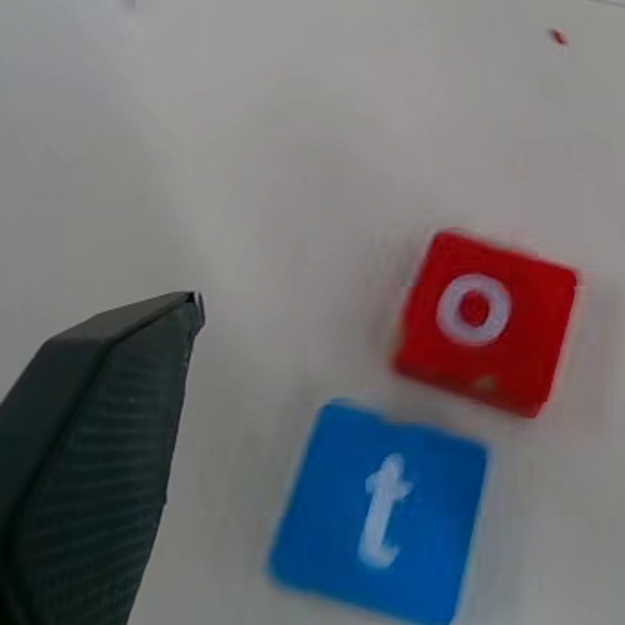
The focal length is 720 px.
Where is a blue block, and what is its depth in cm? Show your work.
Pixel: (377, 526)
Edge pixels: (356, 604), (409, 426)
Size in pixels = √((409 - 356)² + (604 - 426)²) = 186 px
Real size ≈ 3.2 cm
Distance from the camera = focal length × real size / size in pixels = 720 × 3.2 / 186 = 12.4 cm
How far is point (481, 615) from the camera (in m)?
0.121
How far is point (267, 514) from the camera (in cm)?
12.9
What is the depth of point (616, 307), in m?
0.151
